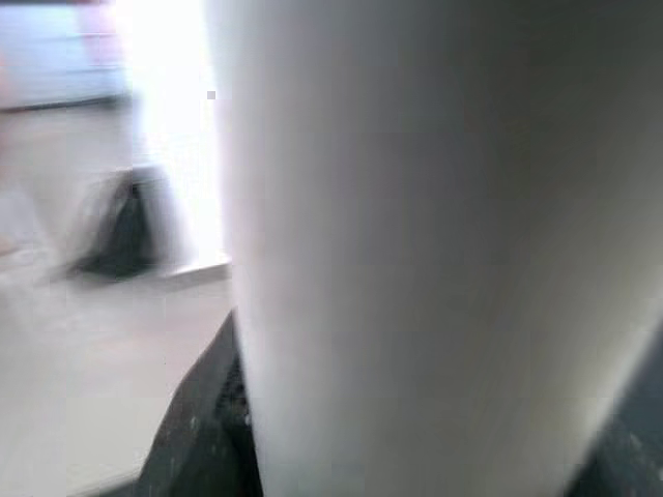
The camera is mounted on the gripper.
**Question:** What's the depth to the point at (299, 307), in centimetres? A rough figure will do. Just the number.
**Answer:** 6

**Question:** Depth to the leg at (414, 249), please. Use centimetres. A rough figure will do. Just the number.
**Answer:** 5

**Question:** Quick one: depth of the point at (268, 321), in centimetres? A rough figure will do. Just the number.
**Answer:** 6

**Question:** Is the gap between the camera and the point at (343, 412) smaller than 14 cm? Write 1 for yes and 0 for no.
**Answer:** 1

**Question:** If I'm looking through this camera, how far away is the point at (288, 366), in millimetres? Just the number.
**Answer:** 61

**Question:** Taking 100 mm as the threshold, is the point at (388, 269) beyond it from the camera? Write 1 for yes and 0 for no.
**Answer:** 0

